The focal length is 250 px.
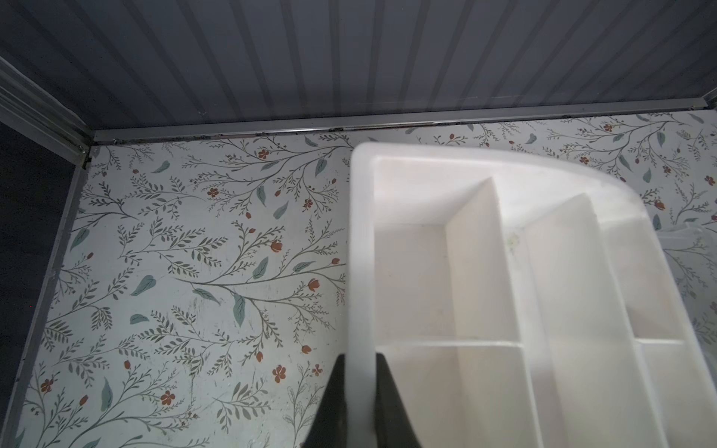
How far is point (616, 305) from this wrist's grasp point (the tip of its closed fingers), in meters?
0.14

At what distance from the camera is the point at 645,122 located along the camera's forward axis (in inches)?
17.86

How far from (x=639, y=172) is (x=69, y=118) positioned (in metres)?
0.93

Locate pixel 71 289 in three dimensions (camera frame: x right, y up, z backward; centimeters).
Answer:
(-37.1, -8.2, -32.4)

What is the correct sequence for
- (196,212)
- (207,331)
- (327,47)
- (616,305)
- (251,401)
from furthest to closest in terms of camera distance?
(196,212)
(327,47)
(207,331)
(251,401)
(616,305)

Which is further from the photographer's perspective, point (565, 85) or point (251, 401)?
point (565, 85)

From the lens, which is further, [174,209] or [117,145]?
[117,145]

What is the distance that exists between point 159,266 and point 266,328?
168 mm

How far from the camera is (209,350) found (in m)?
0.31

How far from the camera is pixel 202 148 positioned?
39.8 cm

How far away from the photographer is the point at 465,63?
38.4 cm

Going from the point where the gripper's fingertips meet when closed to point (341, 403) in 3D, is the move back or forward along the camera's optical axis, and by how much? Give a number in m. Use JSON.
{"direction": "back", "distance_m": 0.025}

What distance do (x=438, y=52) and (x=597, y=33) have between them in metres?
0.23

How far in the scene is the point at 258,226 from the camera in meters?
0.36

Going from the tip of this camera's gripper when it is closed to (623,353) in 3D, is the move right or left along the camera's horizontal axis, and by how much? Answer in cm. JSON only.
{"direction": "right", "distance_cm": 13.4}

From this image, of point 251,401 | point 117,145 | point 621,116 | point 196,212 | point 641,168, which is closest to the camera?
point 251,401

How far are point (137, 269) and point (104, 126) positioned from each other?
0.27 m

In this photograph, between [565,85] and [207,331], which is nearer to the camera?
[207,331]

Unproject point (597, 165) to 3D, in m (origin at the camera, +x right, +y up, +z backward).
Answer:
(0.402, 0.089, -0.421)

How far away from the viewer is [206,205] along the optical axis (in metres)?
0.37

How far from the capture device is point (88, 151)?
0.40 m

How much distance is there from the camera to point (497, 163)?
0.425 feet

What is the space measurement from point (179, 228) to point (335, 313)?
24.8 cm

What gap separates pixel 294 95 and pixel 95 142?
330mm

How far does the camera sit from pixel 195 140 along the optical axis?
1.322 feet

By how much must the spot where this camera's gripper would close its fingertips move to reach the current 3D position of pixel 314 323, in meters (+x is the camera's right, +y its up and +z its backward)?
(-0.057, -0.072, -0.229)

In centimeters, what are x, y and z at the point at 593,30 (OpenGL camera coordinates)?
(33.5, 25.6, -35.6)
